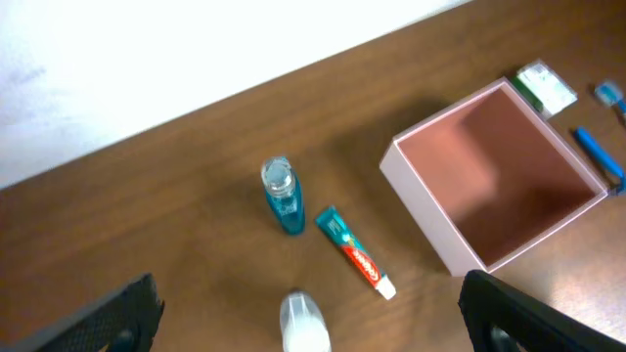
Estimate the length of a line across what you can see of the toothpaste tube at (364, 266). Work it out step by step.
True size ≈ 14.8 cm
Endpoints: (322, 212), (389, 298)
Size in the image = √((389 − 322)² + (298 − 212)²) = 109 px
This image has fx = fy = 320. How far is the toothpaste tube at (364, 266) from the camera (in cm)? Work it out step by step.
Distance from the camera = focal length × true size ÷ size in the image = 320 × 14.8 ÷ 109 = 43.4 cm
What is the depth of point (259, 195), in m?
0.490
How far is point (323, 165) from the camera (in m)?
0.501
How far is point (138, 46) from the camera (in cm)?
39.5
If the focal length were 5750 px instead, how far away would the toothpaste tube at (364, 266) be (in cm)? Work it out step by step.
Distance from the camera = focal length × true size ÷ size in the image = 5750 × 14.8 ÷ 109 = 780.7 cm
